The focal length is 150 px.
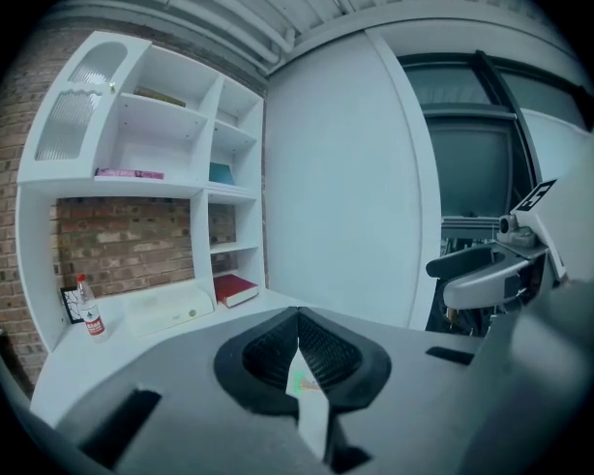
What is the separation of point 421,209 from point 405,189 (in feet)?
0.41

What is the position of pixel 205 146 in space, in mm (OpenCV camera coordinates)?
(-369, -369, 477)

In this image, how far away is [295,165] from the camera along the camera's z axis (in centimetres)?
97.2

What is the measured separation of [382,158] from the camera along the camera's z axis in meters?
0.65

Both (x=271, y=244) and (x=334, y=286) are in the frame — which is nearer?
(x=334, y=286)

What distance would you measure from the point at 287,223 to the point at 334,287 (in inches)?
21.32

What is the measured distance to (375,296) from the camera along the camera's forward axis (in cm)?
73.2

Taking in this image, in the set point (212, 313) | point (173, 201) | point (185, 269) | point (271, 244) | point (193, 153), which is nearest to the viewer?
point (212, 313)

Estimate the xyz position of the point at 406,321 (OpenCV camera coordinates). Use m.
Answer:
(0.604, 0.464, 0.629)

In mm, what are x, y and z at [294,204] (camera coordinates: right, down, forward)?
(-17, -230, 1003)

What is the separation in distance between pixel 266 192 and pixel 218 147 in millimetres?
513

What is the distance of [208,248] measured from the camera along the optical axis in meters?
0.52

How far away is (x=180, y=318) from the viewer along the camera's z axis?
40.0 cm

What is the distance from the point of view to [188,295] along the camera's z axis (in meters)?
0.51

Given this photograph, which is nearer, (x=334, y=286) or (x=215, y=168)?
(x=215, y=168)

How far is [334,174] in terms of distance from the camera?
0.82m

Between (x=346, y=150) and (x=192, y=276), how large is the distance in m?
1.15

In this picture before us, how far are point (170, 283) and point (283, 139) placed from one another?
1224 millimetres

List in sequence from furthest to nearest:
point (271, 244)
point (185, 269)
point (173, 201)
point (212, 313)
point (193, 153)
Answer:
point (271, 244), point (185, 269), point (173, 201), point (193, 153), point (212, 313)

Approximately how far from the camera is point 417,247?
59.7 cm

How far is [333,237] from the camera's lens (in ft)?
2.82

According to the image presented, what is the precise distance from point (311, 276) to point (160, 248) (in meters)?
0.90

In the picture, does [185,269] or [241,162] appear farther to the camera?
[241,162]
